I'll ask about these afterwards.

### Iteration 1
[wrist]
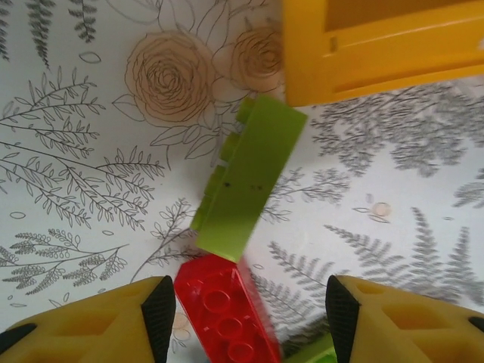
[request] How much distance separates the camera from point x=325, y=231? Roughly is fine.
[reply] 15 cm
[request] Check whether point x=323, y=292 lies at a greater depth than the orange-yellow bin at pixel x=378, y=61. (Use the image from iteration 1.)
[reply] Yes

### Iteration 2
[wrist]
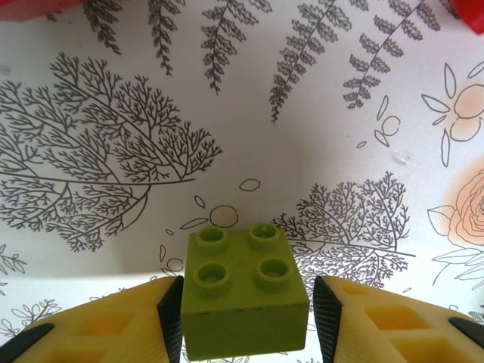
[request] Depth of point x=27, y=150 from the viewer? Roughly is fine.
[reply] 8 cm
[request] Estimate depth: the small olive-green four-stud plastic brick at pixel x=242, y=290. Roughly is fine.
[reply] 7 cm
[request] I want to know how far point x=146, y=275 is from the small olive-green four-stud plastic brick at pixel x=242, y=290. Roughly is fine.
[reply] 4 cm
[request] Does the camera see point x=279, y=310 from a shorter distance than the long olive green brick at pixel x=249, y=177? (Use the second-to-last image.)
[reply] No
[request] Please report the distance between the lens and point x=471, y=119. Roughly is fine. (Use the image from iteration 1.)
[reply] 13 cm

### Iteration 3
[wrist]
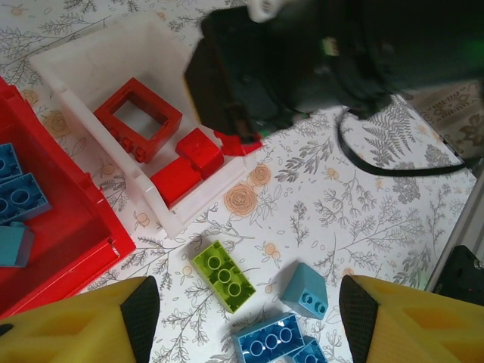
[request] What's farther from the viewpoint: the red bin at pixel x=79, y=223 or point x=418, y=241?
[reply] Point x=418, y=241

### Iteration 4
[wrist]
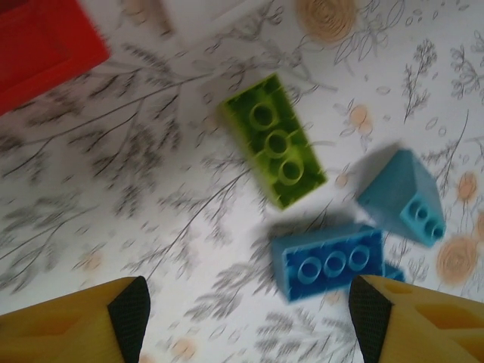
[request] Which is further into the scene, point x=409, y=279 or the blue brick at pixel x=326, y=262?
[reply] Point x=409, y=279
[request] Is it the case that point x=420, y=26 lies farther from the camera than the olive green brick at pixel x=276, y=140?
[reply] Yes
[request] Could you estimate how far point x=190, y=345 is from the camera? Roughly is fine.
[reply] 17 cm
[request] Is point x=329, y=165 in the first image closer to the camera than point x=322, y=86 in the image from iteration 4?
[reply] Yes
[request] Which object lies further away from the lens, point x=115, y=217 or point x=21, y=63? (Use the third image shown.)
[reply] Point x=21, y=63
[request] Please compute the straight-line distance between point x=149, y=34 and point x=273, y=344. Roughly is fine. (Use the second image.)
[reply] 8 cm
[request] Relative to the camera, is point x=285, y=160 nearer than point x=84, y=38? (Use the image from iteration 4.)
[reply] No
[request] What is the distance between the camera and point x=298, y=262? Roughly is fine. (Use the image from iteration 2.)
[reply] 11 cm
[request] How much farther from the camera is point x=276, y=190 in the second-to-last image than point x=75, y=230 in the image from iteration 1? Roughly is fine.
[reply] 20 cm
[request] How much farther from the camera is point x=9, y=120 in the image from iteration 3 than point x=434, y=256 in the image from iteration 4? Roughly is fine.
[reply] 4 cm
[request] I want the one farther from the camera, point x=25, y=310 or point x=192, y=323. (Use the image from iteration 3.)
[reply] Point x=192, y=323
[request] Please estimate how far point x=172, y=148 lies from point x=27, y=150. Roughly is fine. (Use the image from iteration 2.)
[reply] 4 cm
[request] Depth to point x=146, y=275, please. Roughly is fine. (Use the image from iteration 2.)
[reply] 10 cm
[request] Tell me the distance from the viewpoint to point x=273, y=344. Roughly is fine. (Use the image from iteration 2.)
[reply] 8 cm
